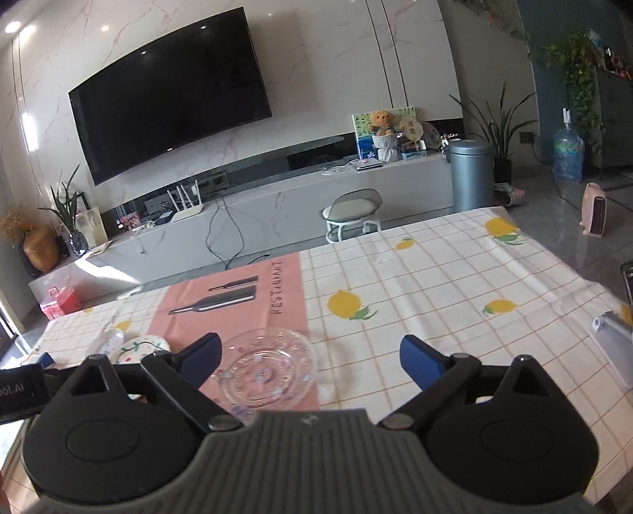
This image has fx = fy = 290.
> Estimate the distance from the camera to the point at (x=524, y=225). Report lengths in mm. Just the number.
1187
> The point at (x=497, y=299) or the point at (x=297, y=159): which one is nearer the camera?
point at (x=497, y=299)
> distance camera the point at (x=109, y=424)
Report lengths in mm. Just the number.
46
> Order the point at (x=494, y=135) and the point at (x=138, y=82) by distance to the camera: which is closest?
point at (x=138, y=82)
